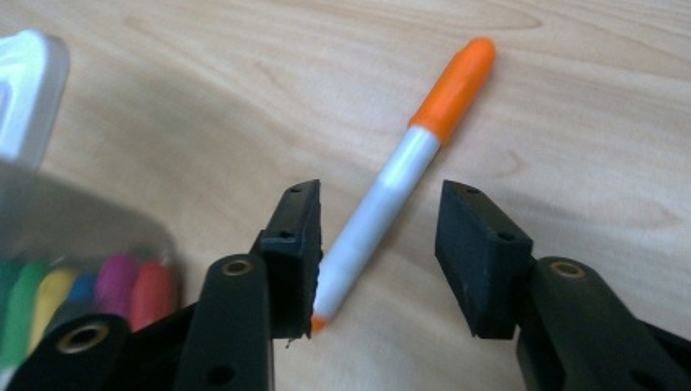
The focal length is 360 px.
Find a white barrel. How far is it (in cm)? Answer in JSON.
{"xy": [406, 173], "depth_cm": 13.5}
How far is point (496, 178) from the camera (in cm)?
13.9
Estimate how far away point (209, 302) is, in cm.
6.1
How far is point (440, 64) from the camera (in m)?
0.159
